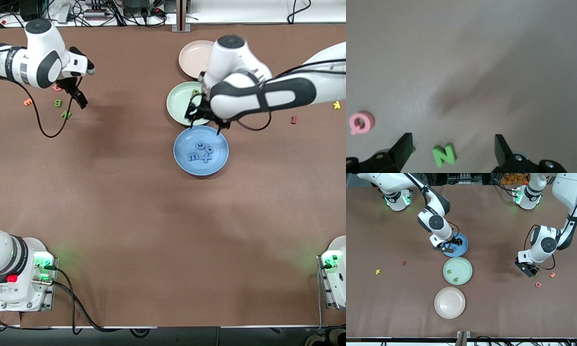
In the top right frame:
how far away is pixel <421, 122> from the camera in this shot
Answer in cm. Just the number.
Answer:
21.4
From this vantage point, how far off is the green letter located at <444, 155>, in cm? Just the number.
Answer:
21.1
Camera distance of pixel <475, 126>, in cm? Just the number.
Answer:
21.1
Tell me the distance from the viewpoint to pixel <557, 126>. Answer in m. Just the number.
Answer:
0.207
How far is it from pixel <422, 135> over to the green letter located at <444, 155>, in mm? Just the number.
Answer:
45
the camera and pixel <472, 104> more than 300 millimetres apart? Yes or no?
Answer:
No
